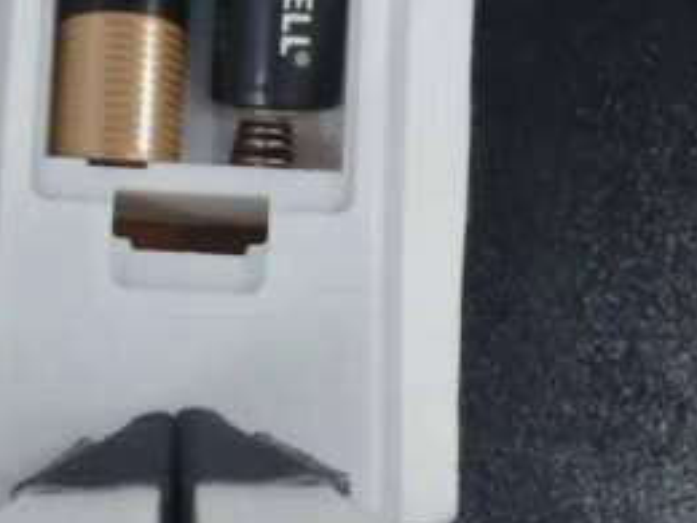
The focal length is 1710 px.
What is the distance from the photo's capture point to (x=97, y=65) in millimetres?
160

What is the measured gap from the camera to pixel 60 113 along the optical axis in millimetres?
161

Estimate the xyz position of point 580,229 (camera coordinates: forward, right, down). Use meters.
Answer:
(0.191, 0.025, -0.003)

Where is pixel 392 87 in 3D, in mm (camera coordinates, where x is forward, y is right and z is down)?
(171, 4, -17)

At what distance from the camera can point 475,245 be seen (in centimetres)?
19.0

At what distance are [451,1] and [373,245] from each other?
3.5cm

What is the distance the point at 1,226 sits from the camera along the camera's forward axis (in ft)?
0.513

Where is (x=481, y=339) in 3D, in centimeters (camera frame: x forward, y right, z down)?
(18.8, 1.4, 0.9)

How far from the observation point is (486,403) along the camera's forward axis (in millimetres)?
187

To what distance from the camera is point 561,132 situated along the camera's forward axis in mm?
193

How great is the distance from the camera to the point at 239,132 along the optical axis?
16.6 cm

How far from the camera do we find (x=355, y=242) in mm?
160

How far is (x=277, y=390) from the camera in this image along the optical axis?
0.493 ft

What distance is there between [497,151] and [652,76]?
19 mm

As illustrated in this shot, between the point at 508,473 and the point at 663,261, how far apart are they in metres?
0.029

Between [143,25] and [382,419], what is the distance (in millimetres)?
43

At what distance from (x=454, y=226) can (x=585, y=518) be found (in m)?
0.035

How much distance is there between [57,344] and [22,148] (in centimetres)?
2.2
